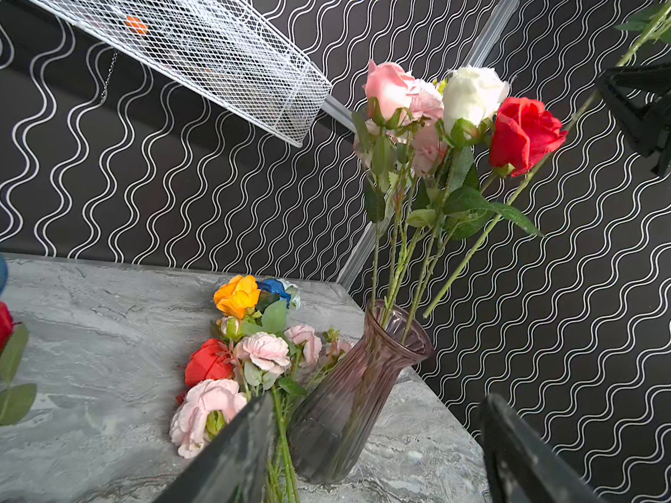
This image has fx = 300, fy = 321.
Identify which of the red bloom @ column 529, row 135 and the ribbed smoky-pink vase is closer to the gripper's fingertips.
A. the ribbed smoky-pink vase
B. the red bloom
B
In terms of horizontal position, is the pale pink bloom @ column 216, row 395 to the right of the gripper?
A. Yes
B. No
B
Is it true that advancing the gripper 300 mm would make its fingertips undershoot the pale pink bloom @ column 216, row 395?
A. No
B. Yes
A
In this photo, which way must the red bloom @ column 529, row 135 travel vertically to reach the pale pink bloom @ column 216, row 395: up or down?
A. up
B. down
B
